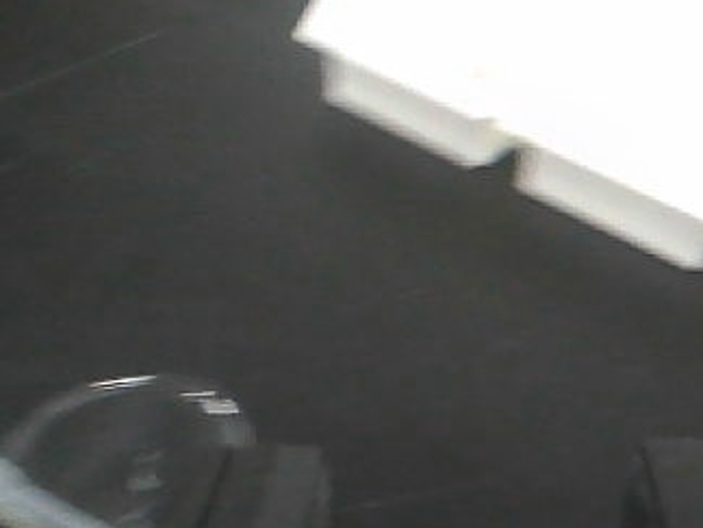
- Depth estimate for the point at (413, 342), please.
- about 58.3 cm
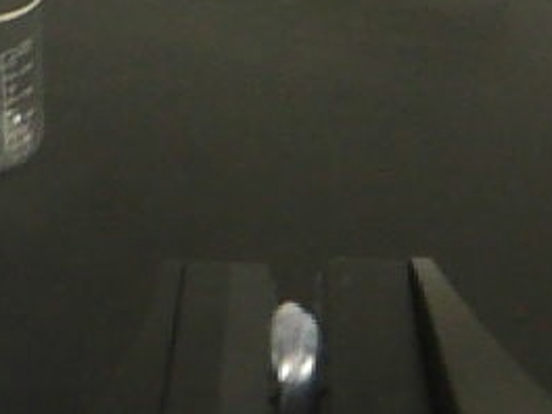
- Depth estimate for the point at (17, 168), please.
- about 56.5 cm
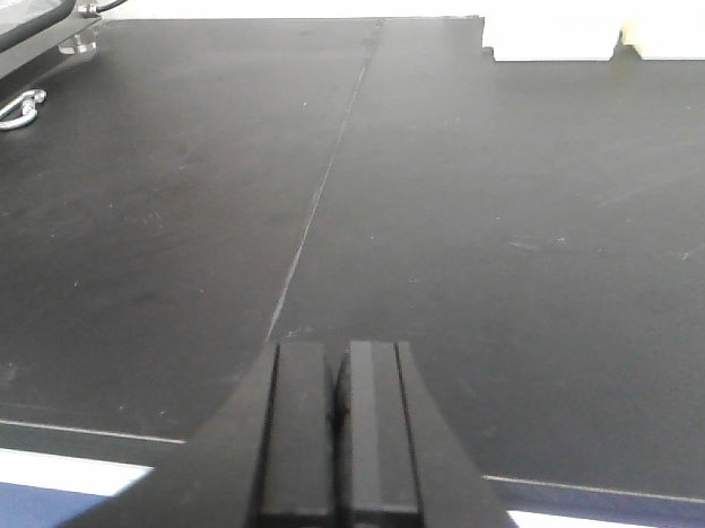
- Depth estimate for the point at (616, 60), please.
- about 62.0 cm
